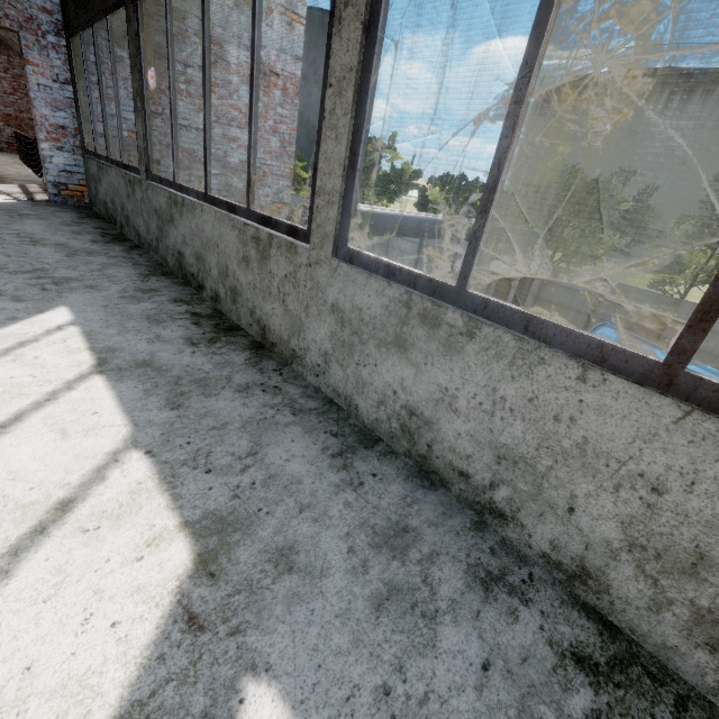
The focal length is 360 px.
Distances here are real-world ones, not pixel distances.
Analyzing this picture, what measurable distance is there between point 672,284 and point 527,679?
25.7 m

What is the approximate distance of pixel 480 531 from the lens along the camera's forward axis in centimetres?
148

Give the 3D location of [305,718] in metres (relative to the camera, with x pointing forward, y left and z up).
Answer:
(0.89, 0.13, -0.88)

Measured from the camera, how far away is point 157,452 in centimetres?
156

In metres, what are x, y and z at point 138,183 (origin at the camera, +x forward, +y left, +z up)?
(4.07, 2.50, 1.99)

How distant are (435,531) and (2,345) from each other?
8.43 feet

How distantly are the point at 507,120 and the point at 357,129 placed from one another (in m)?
0.74

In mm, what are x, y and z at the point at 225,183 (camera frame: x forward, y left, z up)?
(7617, 2845, 3725)

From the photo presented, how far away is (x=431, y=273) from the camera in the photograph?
81.7ft

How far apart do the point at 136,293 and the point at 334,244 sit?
216 centimetres

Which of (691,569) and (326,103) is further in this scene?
(326,103)

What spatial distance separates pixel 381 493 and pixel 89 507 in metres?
1.10

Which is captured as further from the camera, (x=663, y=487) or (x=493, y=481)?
(x=493, y=481)

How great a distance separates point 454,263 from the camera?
77.2ft

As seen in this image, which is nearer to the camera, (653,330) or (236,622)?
(236,622)

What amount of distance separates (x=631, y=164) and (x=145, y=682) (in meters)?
87.3

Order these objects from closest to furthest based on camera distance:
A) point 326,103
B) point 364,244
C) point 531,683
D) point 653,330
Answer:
point 531,683, point 326,103, point 653,330, point 364,244

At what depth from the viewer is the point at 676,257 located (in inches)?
782

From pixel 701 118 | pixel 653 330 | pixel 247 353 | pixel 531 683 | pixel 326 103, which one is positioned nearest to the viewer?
pixel 531 683

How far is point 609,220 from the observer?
18812mm

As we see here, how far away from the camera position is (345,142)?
5.60 feet

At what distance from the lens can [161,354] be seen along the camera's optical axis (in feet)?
7.52

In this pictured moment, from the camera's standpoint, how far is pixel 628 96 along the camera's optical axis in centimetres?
6231
